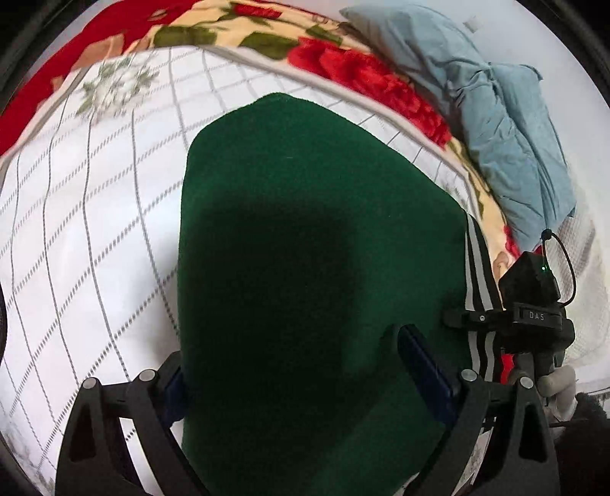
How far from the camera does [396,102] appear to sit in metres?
0.408

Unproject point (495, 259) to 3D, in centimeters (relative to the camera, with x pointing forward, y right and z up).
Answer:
(40.7, 43.4, 0.1)

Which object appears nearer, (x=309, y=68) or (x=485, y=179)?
(x=309, y=68)

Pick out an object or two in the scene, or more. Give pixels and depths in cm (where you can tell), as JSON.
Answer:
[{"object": "red floral blanket", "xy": [362, 76], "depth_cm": 38.4}, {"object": "light blue pillow", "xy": [496, 115]}, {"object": "dark green garment", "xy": [317, 267]}, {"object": "white quilted bed cover", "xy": [95, 229]}]

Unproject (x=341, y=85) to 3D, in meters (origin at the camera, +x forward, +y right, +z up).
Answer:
(0.355, 0.068, 0.335)

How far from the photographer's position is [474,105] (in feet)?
1.295

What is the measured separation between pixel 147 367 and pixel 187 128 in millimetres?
224

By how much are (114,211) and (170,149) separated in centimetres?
7.9

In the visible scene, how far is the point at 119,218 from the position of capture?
0.145 metres

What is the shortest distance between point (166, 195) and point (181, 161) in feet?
0.124

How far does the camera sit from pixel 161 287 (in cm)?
15.1

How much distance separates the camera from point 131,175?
0.156m

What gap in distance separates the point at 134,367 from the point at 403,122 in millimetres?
548

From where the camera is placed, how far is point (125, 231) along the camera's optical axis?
145 millimetres

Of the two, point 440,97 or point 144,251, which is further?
point 440,97

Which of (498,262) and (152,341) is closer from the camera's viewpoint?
(152,341)

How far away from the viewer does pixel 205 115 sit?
20.5 cm

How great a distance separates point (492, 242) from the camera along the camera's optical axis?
0.420 metres
